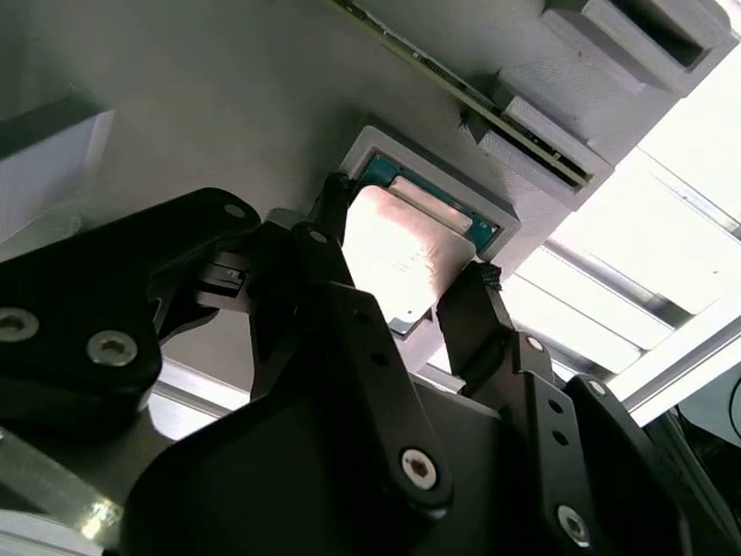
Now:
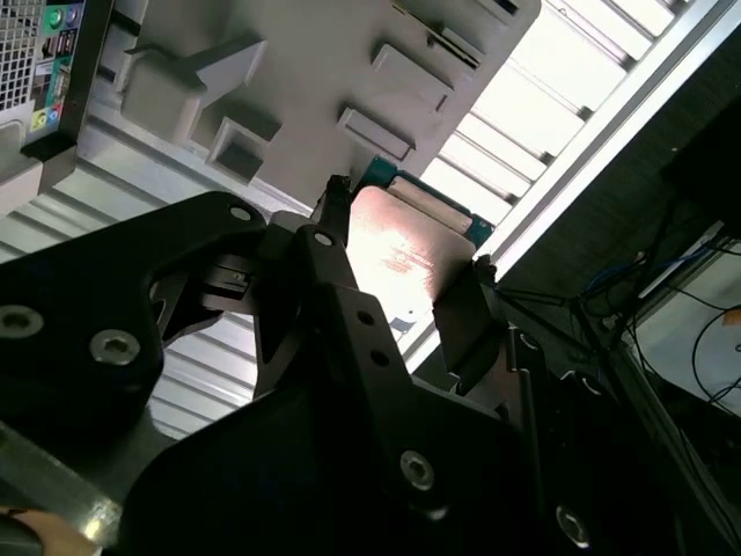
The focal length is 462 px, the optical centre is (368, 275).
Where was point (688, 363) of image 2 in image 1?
[723, 409]
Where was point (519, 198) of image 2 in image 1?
[610, 371]
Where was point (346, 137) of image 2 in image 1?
hidden
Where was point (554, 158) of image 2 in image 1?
[685, 312]
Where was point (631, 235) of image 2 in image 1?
hidden
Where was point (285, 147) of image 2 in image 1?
hidden
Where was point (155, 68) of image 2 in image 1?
out of view
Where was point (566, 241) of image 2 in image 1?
hidden
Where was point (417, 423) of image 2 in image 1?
on the gripper
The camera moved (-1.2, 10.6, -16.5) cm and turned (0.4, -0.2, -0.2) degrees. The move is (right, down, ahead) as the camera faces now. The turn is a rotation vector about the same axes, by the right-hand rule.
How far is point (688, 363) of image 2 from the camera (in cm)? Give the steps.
Match in image 1: (723, 409)
Lens distortion: small
Without the rotation = (723, 409) rotated by (-0.4, 0.2, 0.2) degrees = (726, 414)
Parallax in y = 414 - 363 = 51 px
Pixels from centre = 414 - 275 = 139 px
Depth = (focal length * move down - pixels from centre * move ahead) / parallax = (462 * 10.6 - 139 * (-16.5)) / 51 = (4897.2 - (-2293.5)) / 51 = 7190.7 / 51 = 141.0 cm
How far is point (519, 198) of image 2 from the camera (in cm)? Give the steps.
Match in image 1: (610, 371)
Lens distortion: small
Without the rotation = (610, 371) rotated by (-0.4, 0.2, 0.2) degrees = (612, 375)
Parallax in y = 375 - 198 = 177 px
Pixels from centre = 375 - 275 = 100 px
Depth = (focal length * move down - pixels from centre * move ahead) / parallax = (462 * 10.6 - 100 * (-16.5)) / 177 = (4897.2 - (-1650)) / 177 = 6547.2 / 177 = 37.0 cm
